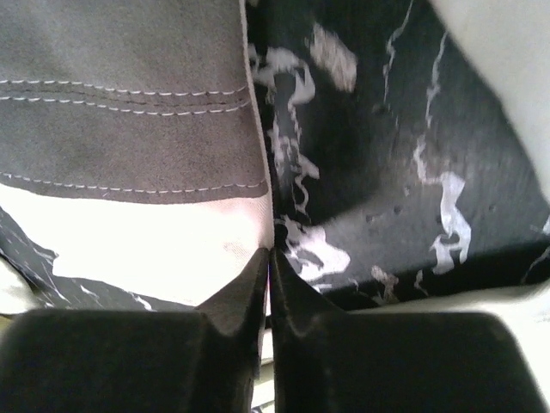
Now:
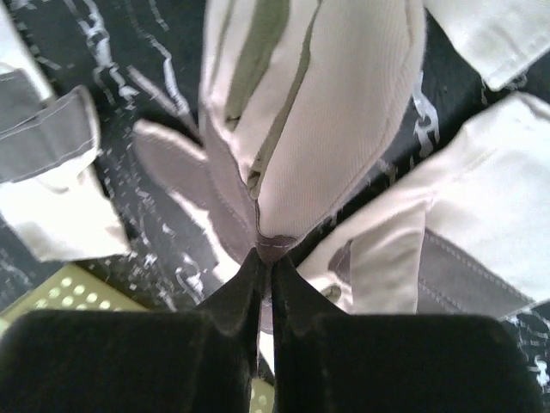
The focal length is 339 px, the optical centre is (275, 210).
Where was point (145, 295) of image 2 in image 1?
hidden
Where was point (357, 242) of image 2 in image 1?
hidden
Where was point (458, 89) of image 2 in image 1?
[513, 211]
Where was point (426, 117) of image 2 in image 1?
[454, 235]
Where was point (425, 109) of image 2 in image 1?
[455, 226]
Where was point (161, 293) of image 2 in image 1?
hidden
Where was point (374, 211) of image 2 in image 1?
hidden
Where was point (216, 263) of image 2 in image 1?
hidden
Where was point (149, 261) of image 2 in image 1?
hidden
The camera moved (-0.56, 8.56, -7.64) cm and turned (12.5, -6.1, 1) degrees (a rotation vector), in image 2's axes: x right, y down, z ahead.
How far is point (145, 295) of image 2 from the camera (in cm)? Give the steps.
Match in image 1: hidden, so can't triangulate
Depth by eye ≈ 35.3 cm
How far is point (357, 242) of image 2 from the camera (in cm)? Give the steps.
Match in image 1: hidden, so can't triangulate
Depth by eye ≈ 22.4 cm
